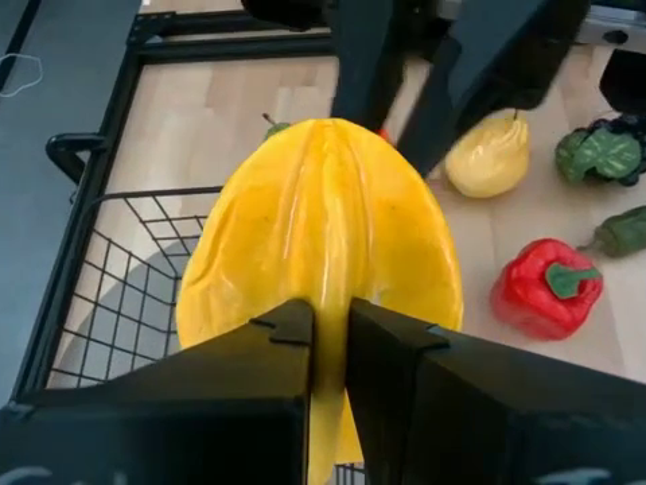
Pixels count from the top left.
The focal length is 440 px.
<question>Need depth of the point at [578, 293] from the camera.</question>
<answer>34.5 centimeters</answer>
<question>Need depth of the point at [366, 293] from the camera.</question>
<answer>10.7 centimeters</answer>
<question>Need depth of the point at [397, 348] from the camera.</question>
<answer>6.7 centimeters</answer>
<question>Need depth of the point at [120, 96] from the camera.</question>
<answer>56.2 centimeters</answer>
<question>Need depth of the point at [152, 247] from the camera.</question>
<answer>47.0 centimeters</answer>
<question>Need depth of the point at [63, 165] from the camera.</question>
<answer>49.6 centimeters</answer>
